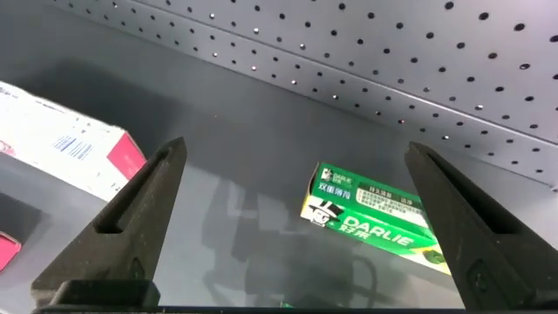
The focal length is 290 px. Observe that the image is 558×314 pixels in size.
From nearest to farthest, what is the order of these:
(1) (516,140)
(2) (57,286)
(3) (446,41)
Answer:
(2) (57,286), (3) (446,41), (1) (516,140)

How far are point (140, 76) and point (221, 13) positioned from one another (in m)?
0.117

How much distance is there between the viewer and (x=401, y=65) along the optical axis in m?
0.249

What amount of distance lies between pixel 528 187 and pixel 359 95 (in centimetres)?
19.7

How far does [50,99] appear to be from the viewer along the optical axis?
0.291 metres

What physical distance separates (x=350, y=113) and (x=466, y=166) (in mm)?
131

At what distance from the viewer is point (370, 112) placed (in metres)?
0.304

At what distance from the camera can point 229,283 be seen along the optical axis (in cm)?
22.4

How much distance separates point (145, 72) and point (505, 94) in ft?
1.154

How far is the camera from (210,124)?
293 millimetres

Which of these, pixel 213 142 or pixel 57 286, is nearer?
pixel 57 286

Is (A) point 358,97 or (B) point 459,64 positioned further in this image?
(A) point 358,97

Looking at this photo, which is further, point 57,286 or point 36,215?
point 36,215

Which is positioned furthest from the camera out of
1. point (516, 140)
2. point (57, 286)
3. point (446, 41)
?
point (516, 140)

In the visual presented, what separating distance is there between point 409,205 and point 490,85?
0.409 ft

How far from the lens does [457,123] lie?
0.904ft

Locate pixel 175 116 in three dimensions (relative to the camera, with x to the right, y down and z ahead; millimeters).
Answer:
(-104, -42, 294)

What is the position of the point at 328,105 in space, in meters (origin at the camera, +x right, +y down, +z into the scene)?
(0.058, -0.058, 0.319)

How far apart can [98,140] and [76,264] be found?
16.3 cm

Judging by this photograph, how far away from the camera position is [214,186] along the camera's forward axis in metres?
0.260

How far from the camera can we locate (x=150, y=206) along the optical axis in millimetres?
87

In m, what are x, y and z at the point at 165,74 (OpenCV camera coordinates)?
(-0.126, -0.093, 0.320)

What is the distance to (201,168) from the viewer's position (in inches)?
10.52
